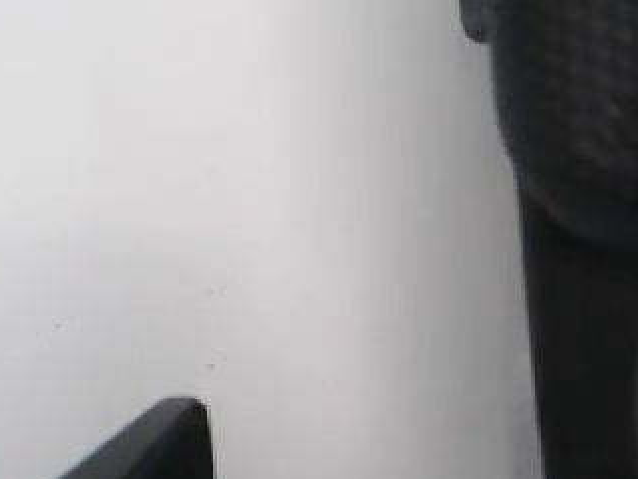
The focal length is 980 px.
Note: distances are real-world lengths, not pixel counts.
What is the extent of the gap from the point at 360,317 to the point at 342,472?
2.6 centimetres

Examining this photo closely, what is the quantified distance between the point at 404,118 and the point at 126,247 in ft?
0.185

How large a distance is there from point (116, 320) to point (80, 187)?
25 millimetres

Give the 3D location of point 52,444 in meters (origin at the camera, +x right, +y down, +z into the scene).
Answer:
(-0.048, 0.037, 0.185)

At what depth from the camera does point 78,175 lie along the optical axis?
18.2cm

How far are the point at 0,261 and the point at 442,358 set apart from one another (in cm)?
8.8

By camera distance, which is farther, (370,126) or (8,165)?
(8,165)

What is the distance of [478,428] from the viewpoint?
150mm

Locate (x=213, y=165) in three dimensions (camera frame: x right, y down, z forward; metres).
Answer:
(-0.018, -0.013, 0.170)

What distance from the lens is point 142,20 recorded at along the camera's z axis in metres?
0.175

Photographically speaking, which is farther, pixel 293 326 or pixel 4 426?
pixel 4 426

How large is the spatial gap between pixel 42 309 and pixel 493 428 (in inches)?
3.42

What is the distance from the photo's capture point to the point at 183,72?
0.172m

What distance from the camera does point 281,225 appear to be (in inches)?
6.46

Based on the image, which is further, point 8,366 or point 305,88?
point 8,366

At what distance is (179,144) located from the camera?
172 mm

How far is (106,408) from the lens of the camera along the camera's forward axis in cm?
18.0

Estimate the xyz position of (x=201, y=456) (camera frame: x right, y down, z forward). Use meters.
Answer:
(-0.013, 0.025, 0.116)

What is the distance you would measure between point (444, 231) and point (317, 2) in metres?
0.043

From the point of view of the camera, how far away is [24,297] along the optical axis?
0.187 m

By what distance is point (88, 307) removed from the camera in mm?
181
